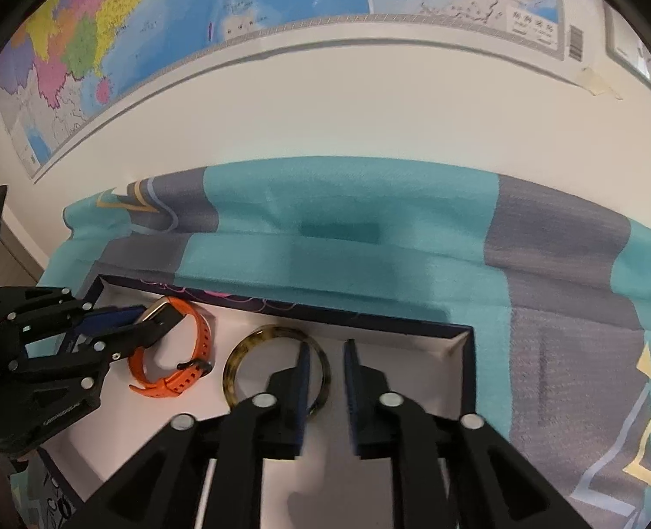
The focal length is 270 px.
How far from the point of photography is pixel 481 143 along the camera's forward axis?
0.16 metres

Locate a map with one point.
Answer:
(128, 41)

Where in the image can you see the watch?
[202, 336]

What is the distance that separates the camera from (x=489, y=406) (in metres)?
0.11

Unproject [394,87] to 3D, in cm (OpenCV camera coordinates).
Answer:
(4.6, -12.2, 14.8)

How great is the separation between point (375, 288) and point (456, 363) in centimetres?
6.9

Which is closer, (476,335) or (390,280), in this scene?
(476,335)

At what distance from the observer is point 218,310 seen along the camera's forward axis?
6.28 inches

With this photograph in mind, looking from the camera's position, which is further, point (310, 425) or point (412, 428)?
point (310, 425)

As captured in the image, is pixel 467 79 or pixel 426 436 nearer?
pixel 426 436

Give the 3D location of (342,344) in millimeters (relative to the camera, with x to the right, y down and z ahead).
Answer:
(10, 45, 145)

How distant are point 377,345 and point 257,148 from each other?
18.5 cm

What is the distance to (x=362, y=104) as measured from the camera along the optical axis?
0.16 metres

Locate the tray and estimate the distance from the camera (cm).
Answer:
(458, 353), 11.8 cm

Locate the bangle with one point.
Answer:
(242,350)

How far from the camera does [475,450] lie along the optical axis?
0.05 metres

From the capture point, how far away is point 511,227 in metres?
0.17

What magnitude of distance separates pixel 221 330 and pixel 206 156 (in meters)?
0.17

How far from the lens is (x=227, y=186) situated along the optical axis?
0.735 ft

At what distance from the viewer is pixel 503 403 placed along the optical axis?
0.349 ft

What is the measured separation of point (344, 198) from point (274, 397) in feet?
0.54
